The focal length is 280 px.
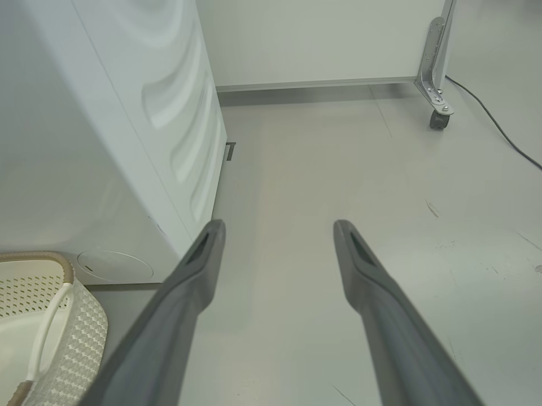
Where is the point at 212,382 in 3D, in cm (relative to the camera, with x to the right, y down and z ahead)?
(-8.4, 25.1, 36.5)

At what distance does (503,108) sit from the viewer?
80.0cm

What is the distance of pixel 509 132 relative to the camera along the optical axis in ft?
2.364

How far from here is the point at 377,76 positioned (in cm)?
81.5

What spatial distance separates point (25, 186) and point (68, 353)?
0.659ft

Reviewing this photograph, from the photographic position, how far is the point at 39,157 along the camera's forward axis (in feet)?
0.845

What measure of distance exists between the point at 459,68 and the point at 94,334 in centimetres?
130.2

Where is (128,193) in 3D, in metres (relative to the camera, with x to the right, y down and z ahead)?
(-0.156, -0.011, 0.295)

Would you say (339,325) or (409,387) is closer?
(409,387)

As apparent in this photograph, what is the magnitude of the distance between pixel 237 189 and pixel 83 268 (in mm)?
344

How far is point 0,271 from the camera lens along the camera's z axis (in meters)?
0.375

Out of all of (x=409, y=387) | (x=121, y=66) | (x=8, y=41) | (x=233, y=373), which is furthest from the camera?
(x=233, y=373)

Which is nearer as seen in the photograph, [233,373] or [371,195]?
[233,373]

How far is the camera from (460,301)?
0.425m

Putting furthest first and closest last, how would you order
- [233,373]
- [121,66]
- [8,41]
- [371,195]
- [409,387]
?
[371,195] > [233,373] > [121,66] > [8,41] > [409,387]

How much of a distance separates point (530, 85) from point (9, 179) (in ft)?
4.258

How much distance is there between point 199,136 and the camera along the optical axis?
530 mm

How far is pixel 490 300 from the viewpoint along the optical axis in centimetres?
42.3

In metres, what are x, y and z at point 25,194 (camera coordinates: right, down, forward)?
(-0.270, -0.010, 0.291)

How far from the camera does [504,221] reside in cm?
52.8

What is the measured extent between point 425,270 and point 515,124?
1.885 feet

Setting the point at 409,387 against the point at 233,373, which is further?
the point at 233,373

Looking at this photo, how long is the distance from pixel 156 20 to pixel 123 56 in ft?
0.436
